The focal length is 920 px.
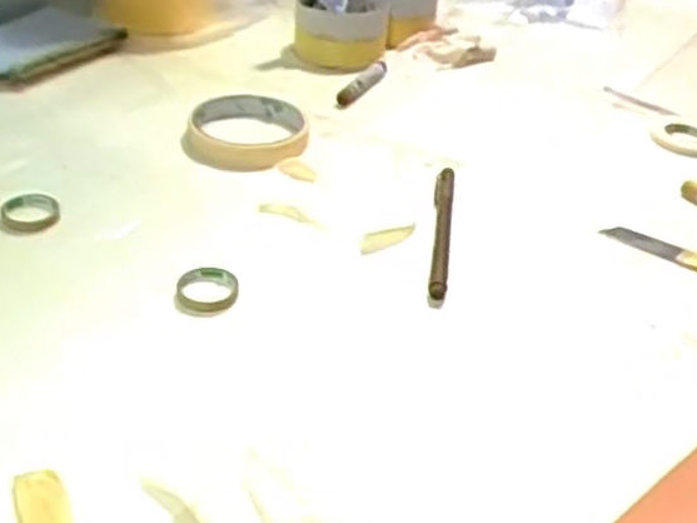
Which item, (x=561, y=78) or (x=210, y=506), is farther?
(x=561, y=78)

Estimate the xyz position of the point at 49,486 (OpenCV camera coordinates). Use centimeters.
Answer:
(-12.7, 9.5, 38.7)

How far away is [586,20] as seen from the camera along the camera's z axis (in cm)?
87.9

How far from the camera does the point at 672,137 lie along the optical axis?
2.348ft

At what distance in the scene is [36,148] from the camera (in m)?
0.62

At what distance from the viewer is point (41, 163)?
0.61m

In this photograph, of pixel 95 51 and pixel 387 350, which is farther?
pixel 95 51

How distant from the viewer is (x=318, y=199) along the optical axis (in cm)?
59.7

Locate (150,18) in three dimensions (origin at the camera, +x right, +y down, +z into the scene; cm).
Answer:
(-18.5, -22.8, 85.8)

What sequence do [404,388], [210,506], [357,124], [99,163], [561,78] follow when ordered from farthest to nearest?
1. [561,78]
2. [357,124]
3. [99,163]
4. [404,388]
5. [210,506]

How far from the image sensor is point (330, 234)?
569mm

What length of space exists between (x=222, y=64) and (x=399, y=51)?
5.91 inches

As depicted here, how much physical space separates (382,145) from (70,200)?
0.738 feet

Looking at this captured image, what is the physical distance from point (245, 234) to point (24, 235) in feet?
0.43

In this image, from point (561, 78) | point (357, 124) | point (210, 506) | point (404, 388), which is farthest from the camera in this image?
point (561, 78)

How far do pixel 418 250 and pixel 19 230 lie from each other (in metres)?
0.24

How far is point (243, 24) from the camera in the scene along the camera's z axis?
0.84 meters

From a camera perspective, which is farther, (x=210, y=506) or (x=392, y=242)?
(x=392, y=242)

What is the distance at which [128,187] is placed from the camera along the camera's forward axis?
59.6cm

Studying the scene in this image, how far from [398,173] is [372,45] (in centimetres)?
19.7

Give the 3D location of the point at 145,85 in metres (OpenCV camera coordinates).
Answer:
(-0.161, -0.139, 0.726)

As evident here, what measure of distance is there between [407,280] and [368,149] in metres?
0.14

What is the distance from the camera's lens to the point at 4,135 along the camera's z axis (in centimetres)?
63.6
